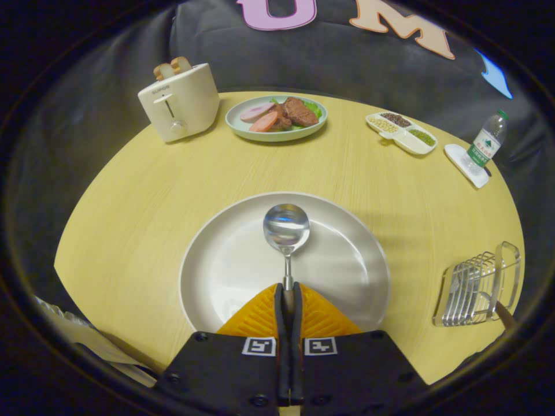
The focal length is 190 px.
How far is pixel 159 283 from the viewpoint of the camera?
0.662 ft

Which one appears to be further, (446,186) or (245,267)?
(446,186)

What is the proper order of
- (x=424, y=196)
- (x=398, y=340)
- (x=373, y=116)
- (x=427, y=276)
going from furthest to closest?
(x=373, y=116) > (x=424, y=196) > (x=427, y=276) > (x=398, y=340)

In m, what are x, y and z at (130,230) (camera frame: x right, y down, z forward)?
(-0.255, 0.041, 0.253)

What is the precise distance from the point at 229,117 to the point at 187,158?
136 millimetres

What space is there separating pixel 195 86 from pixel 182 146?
155 mm

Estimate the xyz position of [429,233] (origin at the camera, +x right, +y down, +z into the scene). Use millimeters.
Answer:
(222, 40, 211)

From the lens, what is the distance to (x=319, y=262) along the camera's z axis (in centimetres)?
19.7

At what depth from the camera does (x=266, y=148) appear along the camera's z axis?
1.068 ft

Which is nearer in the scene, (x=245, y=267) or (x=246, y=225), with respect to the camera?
(x=245, y=267)

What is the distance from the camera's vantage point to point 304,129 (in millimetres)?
302

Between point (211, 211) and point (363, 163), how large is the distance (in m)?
0.26

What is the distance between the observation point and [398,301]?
0.546 ft

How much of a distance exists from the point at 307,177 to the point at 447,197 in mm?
264

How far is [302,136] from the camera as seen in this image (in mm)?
318

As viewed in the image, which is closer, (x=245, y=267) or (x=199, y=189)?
(x=245, y=267)

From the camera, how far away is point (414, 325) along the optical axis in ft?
0.47

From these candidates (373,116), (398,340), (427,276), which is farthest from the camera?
(373,116)

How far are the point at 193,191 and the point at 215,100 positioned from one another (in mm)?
308

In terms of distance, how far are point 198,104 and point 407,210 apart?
0.44 m

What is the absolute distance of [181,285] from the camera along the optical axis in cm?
16.7

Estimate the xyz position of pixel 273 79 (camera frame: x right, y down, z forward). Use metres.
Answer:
(-0.024, -0.536, 0.535)

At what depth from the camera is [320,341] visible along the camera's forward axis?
0.197 feet
